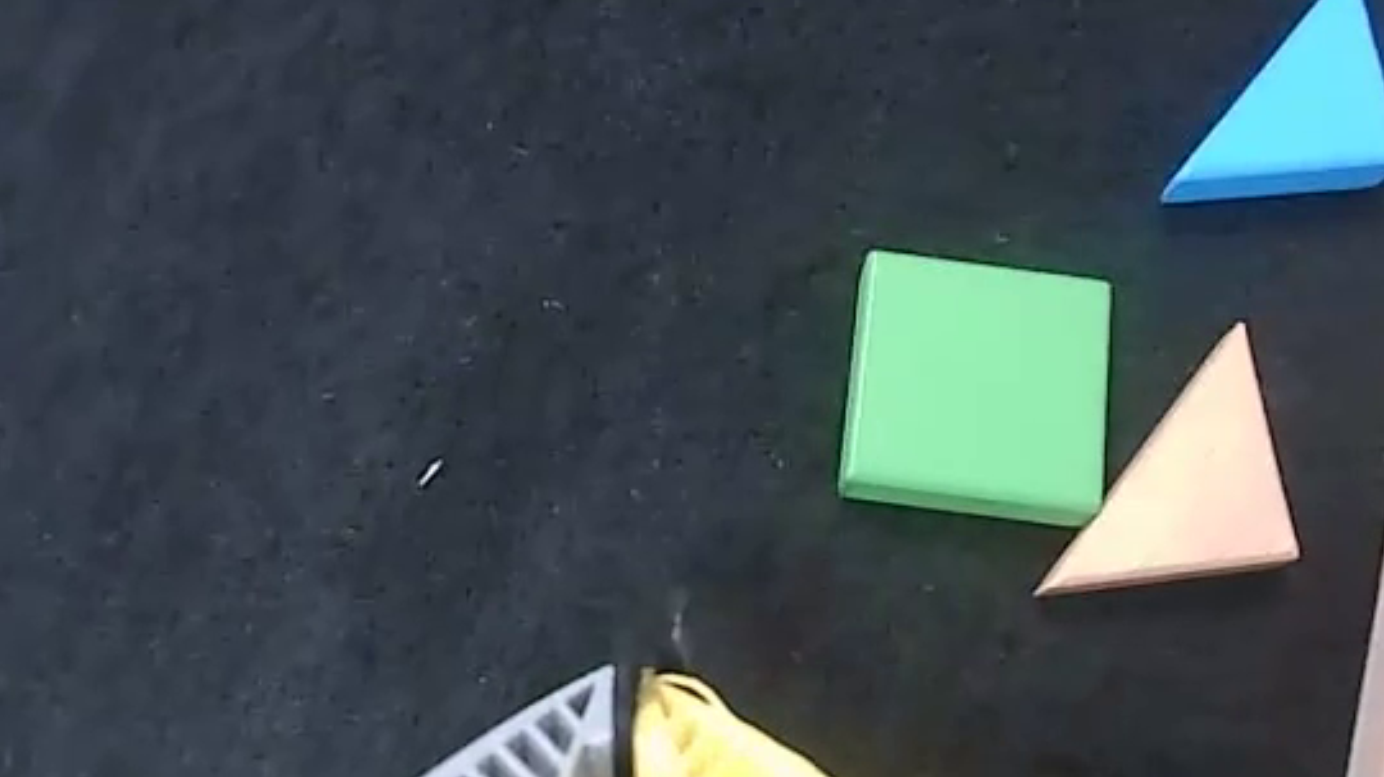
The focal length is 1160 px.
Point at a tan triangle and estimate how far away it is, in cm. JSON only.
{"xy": [1187, 475], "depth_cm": 15.8}
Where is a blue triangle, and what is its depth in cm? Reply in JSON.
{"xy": [1300, 114], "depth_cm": 17.0}
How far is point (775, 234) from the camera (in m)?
0.175
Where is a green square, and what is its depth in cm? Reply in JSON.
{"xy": [975, 385], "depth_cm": 15.9}
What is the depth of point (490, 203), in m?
0.177
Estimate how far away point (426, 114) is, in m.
0.181
